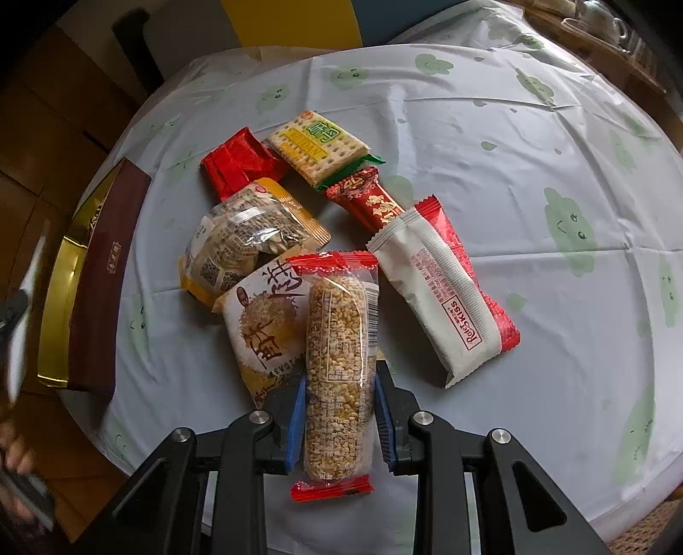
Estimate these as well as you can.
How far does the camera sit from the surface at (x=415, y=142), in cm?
16.7
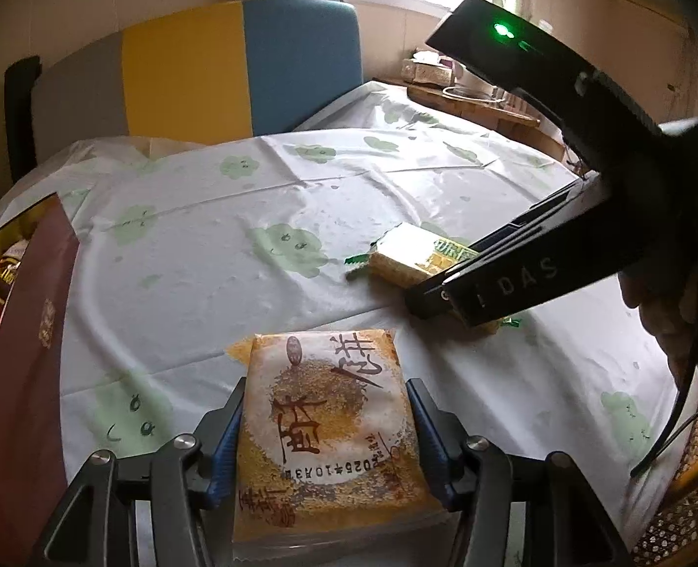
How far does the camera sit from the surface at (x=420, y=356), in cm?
14.3
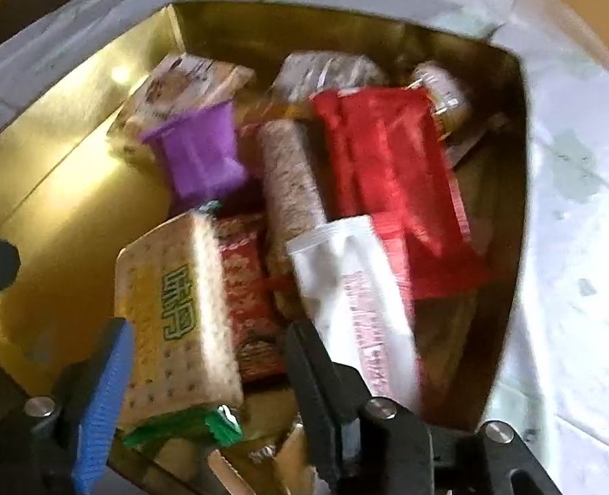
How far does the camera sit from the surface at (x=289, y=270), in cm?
16.6
